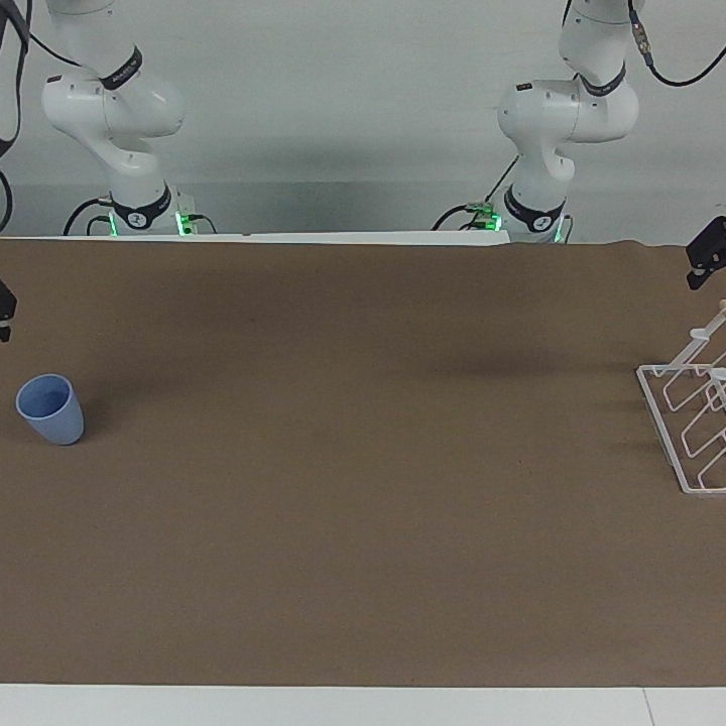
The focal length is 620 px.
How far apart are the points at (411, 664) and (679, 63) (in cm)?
164.5
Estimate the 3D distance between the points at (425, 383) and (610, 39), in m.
0.623
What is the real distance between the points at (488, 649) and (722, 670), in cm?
30.2
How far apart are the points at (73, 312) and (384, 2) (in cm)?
102.6
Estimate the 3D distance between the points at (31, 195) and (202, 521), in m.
1.424
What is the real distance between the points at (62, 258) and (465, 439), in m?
0.834
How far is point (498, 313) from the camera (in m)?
1.144
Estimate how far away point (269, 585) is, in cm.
85.4
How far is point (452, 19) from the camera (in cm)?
150.0
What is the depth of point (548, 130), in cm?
112.6
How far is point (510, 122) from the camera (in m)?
1.131
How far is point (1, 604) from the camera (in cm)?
83.6
